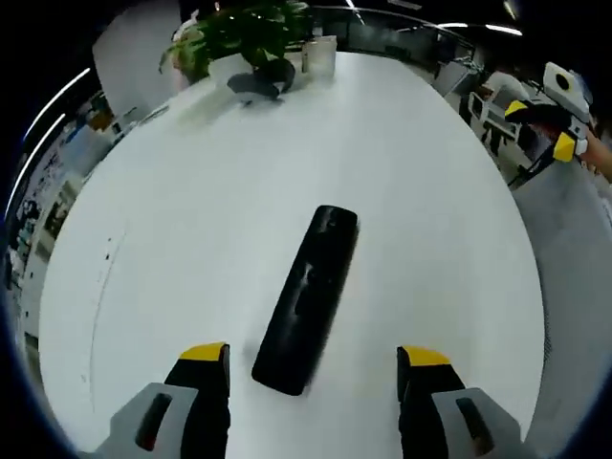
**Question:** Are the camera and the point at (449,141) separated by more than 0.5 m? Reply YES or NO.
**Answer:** NO

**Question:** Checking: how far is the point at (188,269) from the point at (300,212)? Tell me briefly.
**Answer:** It's about 0.123 m.

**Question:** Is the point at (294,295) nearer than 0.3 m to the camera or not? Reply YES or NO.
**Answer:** YES

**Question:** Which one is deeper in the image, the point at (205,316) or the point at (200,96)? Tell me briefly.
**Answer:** The point at (200,96) lies farther out.

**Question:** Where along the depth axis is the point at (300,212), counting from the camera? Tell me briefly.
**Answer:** Maybe 0.192 m.

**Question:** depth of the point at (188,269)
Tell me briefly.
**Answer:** Depth: 0.167 m.

